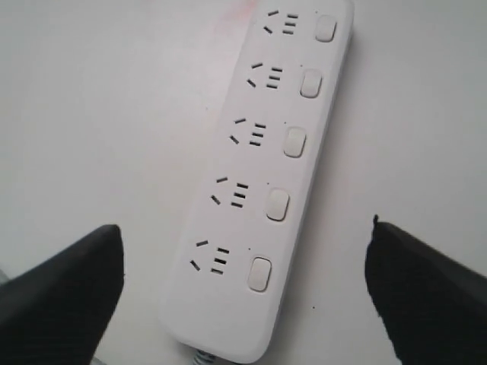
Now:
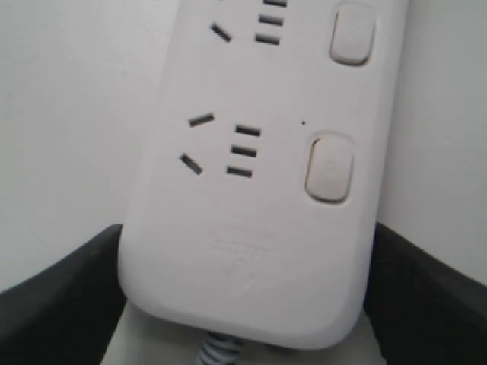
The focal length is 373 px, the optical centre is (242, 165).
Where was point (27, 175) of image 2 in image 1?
[139, 240]
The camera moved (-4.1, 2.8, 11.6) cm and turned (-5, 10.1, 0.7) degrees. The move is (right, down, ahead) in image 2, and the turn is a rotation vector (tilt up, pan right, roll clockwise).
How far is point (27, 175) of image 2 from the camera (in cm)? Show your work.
In image 1: (139, 240)
Lens distortion: small
With the camera's turn undone = (139, 240) rotated by (5, -10.1, -0.7) degrees = (67, 212)
Shift in x = 67 − 27 = 40 px
Pixels from centre = 67 − 242 = -175 px
Depth = (focal length × move right − pixels from centre × move ahead) ÷ shift = (373 × (-4.1) − (-175) × 11.6) ÷ 40 = (-1529.3 − (-2030)) ÷ 40 = 500.7 ÷ 40 = 12.5 cm
